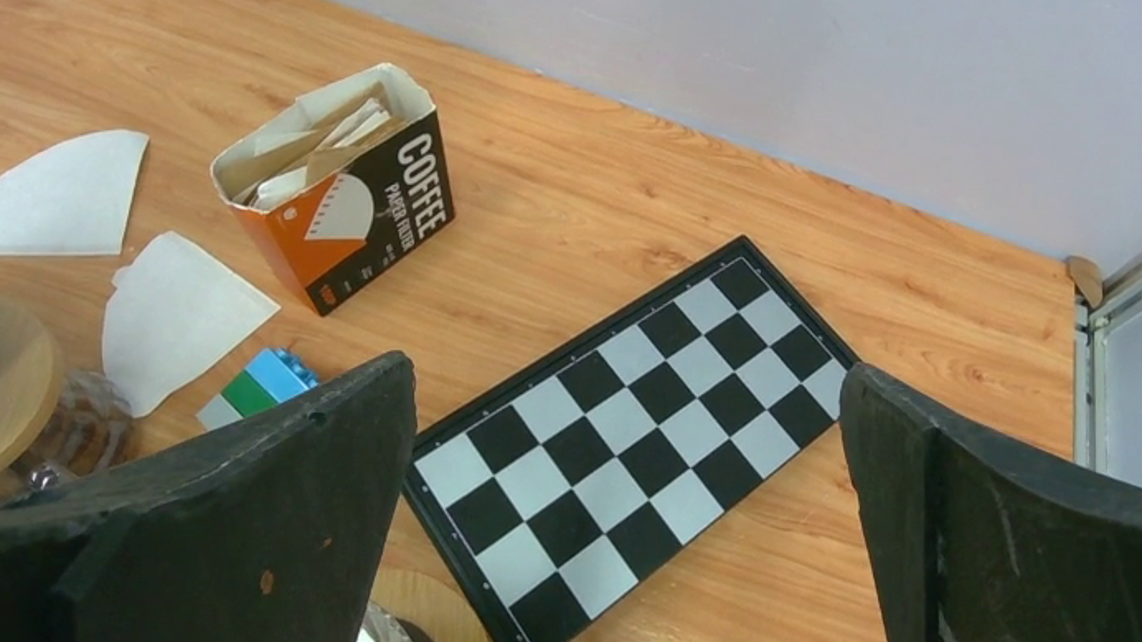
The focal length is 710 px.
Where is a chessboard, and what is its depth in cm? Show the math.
Pixel: (581, 471)
Endpoints: (452, 571), (799, 297)
Size in the image = √((799 - 452)² + (571 - 297)²) = 442 px
Physical size ≈ 31.2 cm
Distance from the camera = focal length · physical size / size in the image = 710 · 31.2 / 442 = 50.1 cm
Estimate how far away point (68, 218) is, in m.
0.535
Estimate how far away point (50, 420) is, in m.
0.392
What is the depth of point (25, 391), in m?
0.368
